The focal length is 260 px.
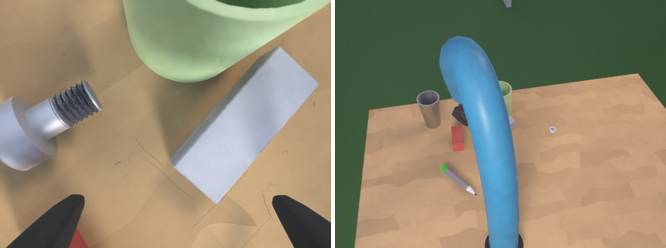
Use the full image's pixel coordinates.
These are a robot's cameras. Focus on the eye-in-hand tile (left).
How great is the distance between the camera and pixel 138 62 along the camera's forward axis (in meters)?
0.165

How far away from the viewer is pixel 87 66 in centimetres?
16.2

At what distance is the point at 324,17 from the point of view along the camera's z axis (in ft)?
0.572

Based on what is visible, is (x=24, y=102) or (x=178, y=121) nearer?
(x=24, y=102)

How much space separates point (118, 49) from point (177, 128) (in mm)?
62

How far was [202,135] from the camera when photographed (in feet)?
0.465

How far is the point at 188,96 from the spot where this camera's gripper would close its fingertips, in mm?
65

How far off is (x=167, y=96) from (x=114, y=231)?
93mm

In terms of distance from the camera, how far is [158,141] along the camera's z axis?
6.55 inches

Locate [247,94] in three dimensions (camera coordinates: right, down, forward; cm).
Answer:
(4.5, -1.7, 14.3)

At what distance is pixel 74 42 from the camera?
0.162 m

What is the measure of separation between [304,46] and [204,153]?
10.4 centimetres

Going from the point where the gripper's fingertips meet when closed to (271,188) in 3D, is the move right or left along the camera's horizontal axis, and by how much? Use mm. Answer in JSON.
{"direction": "right", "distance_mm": 63}

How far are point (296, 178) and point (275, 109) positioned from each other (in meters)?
0.059

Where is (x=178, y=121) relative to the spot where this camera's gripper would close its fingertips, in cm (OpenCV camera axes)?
(0.1, -4.4, 2.4)

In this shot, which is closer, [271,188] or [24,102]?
[24,102]

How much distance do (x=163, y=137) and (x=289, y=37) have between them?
4.23 inches

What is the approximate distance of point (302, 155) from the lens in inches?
6.86

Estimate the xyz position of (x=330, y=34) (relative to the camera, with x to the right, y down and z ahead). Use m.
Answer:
(0.112, -0.060, 0.175)

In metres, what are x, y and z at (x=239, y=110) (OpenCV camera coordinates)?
(0.041, -0.008, 0.143)

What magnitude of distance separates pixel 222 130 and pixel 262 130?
23 millimetres

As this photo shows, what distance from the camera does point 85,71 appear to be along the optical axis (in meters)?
0.162

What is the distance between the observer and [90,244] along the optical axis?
164mm
